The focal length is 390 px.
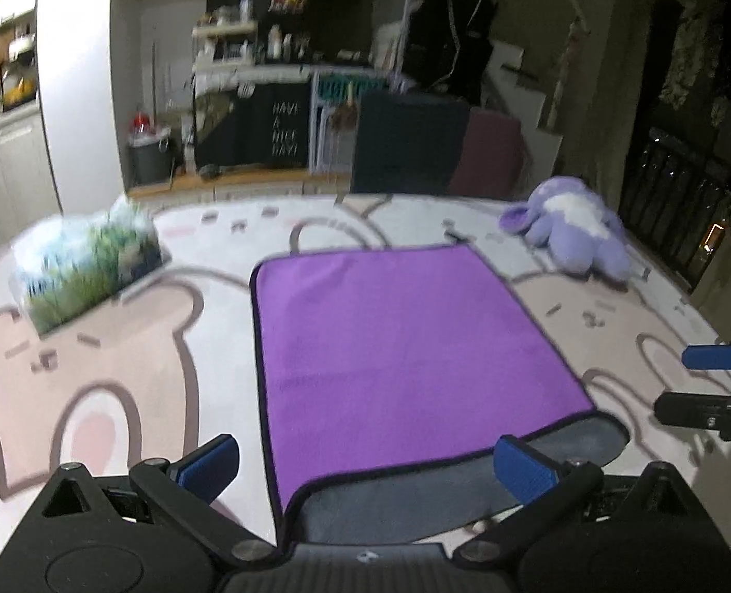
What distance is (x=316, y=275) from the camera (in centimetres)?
41.4

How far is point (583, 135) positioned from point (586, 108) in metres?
0.238

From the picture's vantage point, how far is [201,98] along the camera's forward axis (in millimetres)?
1687

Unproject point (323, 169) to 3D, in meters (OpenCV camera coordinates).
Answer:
(-0.228, -0.706, 2.051)

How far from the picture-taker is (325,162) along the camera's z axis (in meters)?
2.022

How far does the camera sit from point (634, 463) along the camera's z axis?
0.264 meters

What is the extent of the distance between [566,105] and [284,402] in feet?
9.354

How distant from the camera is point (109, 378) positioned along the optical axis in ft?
0.923

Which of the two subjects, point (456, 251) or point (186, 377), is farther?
point (456, 251)

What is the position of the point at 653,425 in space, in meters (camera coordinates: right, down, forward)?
(0.297, 0.120, 0.300)

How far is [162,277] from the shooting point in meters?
0.400

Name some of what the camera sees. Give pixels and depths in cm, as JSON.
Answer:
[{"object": "grey strip", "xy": [445, 488], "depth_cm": 22.4}, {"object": "purple towel", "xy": [404, 354], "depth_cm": 33.7}]

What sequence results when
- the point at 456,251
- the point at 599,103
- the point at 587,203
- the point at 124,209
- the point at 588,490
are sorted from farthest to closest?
the point at 599,103, the point at 587,203, the point at 456,251, the point at 124,209, the point at 588,490

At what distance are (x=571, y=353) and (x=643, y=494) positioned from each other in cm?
34.5

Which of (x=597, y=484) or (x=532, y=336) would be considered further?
(x=532, y=336)

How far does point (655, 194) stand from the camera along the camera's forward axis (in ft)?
7.384

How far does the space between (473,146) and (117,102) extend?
1846 millimetres

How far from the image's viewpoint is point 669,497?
6.5 cm
